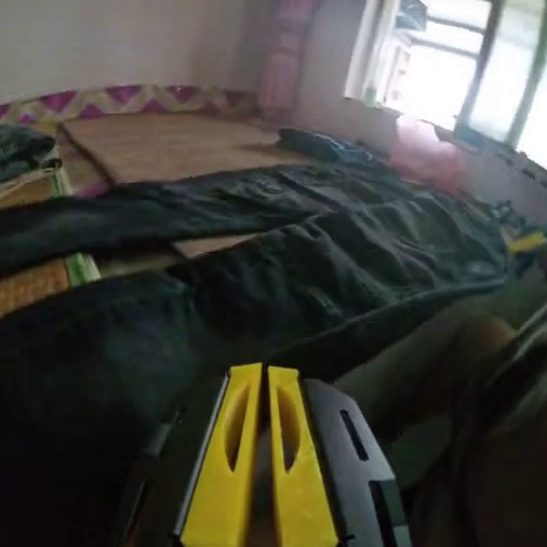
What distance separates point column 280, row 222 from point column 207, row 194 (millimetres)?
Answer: 139 millimetres
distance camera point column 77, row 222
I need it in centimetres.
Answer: 33.5 centimetres
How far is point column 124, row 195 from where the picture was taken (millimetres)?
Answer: 448 millimetres
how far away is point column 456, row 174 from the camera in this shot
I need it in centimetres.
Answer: 137.8 centimetres
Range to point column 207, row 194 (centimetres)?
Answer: 50.9 centimetres
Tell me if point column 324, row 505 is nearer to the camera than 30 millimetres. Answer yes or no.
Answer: no
